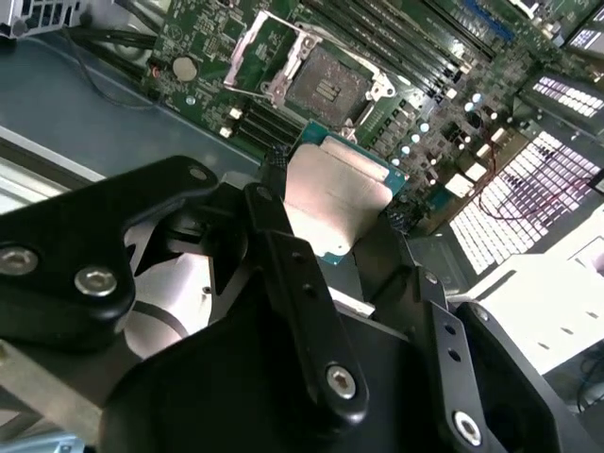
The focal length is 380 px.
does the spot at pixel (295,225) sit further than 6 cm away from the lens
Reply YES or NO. YES
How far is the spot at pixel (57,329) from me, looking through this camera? 5.8 cm
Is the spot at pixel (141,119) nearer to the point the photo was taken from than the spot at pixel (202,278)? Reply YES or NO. YES
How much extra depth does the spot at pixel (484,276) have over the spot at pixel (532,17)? 3.9 cm
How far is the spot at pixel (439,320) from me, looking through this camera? 9.3 cm
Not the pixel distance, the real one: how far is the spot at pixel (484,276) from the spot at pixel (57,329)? 28.2 cm
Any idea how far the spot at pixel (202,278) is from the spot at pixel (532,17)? 38.4 cm
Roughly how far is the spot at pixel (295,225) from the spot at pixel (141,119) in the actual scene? 21.4 cm
